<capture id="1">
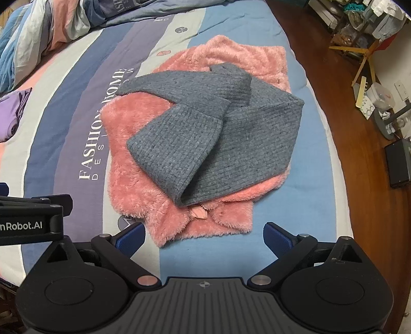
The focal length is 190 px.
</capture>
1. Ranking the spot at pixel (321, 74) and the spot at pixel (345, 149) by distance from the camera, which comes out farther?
The spot at pixel (321, 74)
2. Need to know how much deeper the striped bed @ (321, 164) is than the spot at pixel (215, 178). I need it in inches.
~3.9 inches
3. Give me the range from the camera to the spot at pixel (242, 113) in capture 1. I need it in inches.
~11.9 inches
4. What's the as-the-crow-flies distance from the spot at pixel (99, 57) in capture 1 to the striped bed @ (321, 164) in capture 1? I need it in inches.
~28.2 inches
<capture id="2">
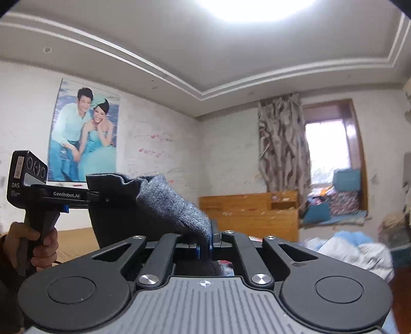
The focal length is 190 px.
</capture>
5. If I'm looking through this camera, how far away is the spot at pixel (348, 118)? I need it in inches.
~91.3 inches
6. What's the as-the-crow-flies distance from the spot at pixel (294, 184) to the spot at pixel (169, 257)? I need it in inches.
~110.7 inches
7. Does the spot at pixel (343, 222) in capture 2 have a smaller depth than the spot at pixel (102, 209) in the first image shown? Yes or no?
No
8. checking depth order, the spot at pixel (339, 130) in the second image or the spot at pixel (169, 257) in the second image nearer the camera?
The spot at pixel (169, 257) in the second image
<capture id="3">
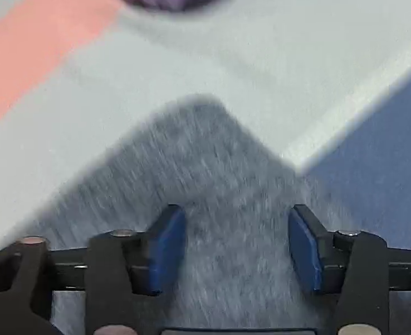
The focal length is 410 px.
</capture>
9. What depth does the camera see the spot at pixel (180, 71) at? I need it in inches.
~11.4 inches
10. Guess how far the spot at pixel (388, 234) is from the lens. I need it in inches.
~7.5 inches
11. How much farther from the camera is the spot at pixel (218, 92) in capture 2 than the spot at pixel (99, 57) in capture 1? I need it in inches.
81.0 inches
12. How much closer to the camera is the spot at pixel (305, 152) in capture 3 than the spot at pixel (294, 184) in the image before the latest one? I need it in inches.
92.0 inches
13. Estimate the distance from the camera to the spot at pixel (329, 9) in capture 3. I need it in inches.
~11.1 inches
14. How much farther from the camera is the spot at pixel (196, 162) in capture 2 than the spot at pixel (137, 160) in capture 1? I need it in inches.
110.6 inches
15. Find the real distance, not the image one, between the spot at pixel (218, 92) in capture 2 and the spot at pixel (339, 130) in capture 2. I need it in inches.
~77.9 inches
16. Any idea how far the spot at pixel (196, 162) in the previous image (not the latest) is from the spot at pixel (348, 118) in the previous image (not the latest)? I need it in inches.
~104.3 inches
